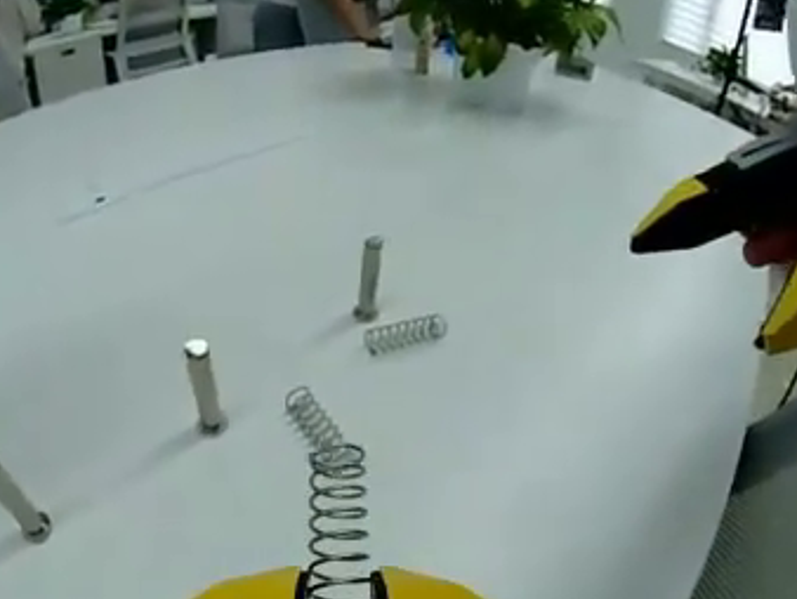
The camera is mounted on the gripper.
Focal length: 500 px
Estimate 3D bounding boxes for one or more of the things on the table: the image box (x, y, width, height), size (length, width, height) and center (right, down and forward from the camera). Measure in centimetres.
metal bolt: [184, 337, 42, 99]; [1.3, 1.0, 5.8]; [-9.5, 4.6, 23.2] cm

